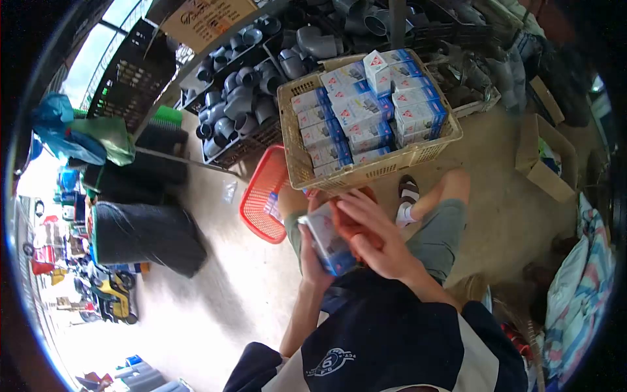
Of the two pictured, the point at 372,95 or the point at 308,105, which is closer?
the point at 372,95

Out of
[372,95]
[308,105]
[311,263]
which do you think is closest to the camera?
[311,263]

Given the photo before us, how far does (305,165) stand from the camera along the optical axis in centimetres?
63.2

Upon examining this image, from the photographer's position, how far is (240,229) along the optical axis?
49.28 inches

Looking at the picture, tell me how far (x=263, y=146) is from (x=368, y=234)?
35.89 inches

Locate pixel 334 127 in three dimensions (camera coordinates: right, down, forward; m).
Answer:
(0.056, -0.237, 0.628)

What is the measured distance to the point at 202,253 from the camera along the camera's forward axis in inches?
53.43

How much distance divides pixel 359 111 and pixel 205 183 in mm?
1306

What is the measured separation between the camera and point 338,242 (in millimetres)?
355

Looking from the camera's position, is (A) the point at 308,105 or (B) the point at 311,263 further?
(A) the point at 308,105

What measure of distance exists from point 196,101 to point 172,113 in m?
0.41

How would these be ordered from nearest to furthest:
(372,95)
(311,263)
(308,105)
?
(311,263)
(372,95)
(308,105)

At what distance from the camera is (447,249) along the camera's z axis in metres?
0.45

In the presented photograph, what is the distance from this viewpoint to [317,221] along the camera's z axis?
0.34m

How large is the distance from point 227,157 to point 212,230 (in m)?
0.59

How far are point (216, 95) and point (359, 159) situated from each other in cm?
96.2

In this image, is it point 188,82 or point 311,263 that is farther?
point 188,82

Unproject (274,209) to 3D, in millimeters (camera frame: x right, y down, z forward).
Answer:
(-249, 54, 1135)

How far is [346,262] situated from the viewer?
0.34 m

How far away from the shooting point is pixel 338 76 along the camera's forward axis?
1.757 feet

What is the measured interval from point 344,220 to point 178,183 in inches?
66.36

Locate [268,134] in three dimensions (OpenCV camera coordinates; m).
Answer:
(-0.250, -0.333, 0.963)

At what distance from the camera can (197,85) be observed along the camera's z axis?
1.816 feet
